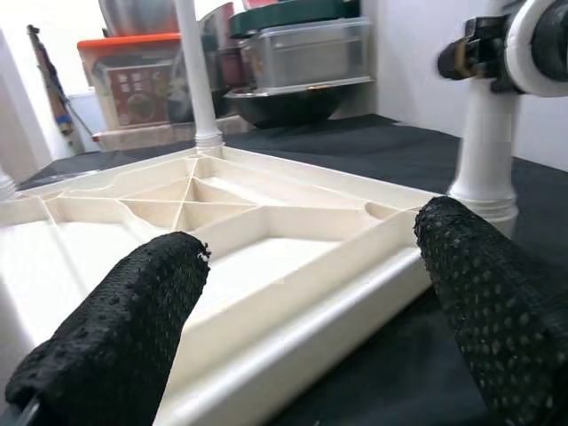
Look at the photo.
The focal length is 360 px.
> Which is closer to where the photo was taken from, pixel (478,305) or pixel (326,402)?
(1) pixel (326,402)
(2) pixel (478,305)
(2)
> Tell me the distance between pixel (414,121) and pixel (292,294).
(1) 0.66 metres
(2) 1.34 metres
(1)
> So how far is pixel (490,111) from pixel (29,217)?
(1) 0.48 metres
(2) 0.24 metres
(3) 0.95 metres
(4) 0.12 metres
(1)
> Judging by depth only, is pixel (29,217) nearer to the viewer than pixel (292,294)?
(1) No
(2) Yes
(1)
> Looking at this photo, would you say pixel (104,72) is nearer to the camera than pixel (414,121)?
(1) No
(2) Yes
(1)
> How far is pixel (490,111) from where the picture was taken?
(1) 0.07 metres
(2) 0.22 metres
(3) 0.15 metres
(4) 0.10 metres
(2)
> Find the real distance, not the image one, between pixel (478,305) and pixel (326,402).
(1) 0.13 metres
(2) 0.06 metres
(1)
